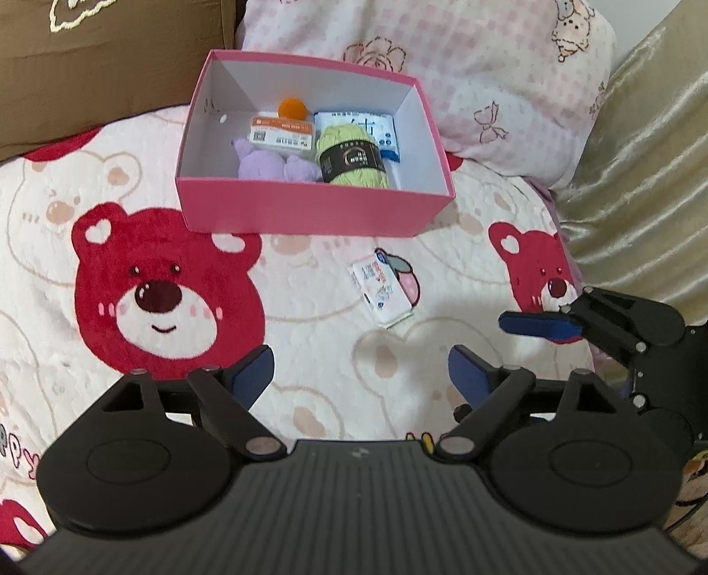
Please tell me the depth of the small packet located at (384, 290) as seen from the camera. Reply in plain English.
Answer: The camera is separated from the small packet located at (384, 290) by 37 cm.
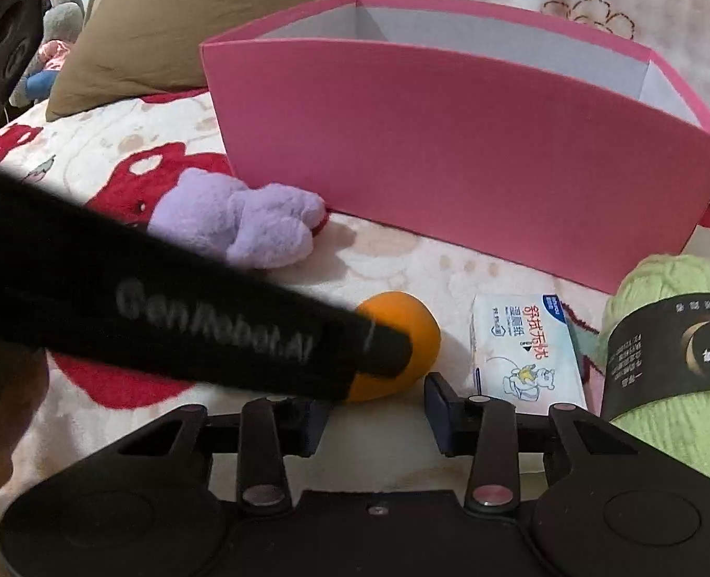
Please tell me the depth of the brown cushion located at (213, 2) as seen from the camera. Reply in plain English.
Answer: The camera is separated from the brown cushion located at (213, 2) by 36 cm.
